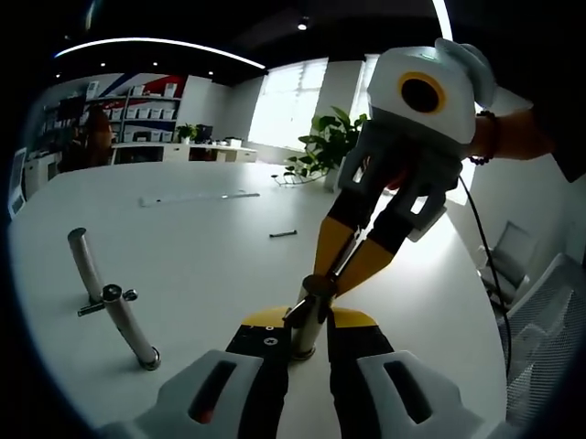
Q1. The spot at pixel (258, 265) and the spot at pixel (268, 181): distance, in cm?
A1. 50.3 centimetres.

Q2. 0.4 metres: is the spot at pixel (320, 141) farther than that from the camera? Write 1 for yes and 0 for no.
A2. 1

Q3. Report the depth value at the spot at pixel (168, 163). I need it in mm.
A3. 661 millimetres.

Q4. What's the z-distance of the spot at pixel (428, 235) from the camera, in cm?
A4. 51.4 centimetres.

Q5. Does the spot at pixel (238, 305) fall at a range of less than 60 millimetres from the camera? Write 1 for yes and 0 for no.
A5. 0

